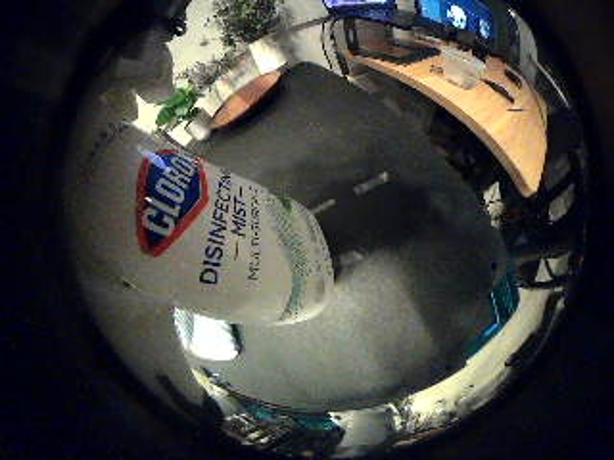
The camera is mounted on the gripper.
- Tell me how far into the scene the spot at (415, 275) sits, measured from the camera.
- 4.5 inches.
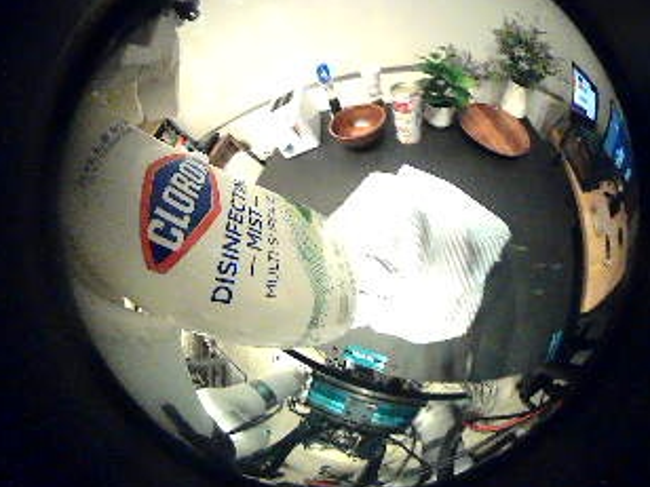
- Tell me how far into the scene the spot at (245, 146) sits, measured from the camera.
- 46.5 inches.
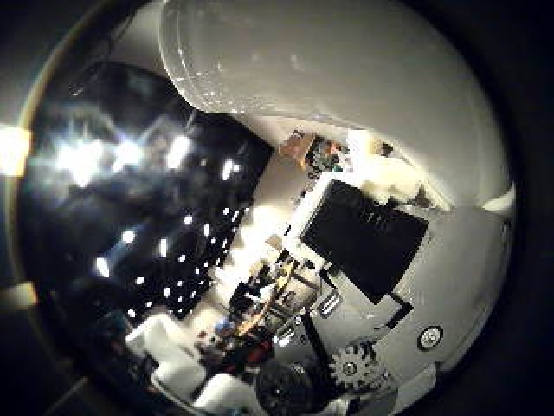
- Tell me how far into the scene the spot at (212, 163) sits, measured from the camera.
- 144.1 inches.
